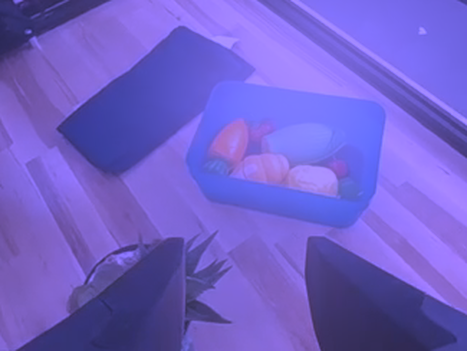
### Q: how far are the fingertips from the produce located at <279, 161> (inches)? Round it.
15

